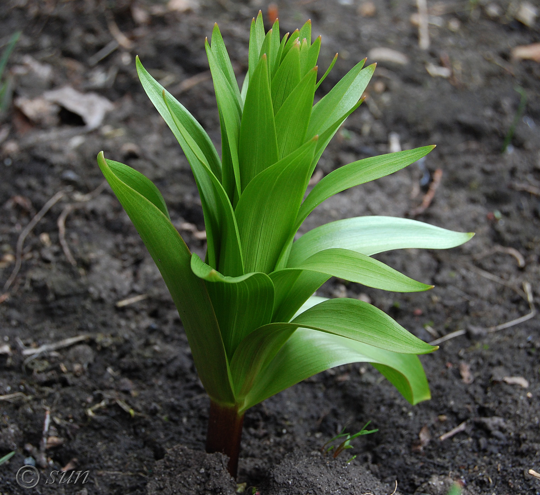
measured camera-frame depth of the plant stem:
38.6 cm.
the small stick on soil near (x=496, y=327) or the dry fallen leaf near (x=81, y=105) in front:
The small stick on soil.
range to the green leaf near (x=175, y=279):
34.2 cm.
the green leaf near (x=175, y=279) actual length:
13.5 cm.
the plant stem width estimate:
1.9 cm.
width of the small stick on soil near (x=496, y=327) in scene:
0.3 cm.
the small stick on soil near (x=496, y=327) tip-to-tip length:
7.5 cm.
